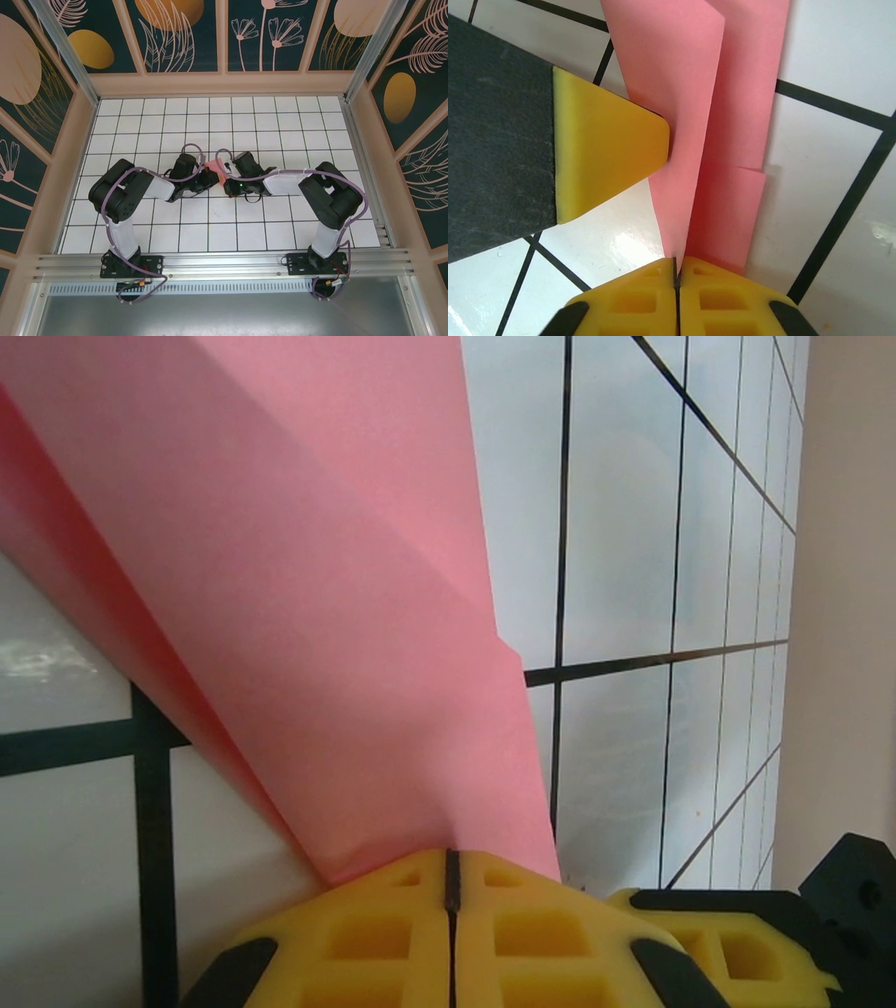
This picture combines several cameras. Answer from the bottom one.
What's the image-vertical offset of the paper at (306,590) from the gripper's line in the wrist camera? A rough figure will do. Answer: up 0.05 metres
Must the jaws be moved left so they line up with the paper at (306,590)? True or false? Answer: true
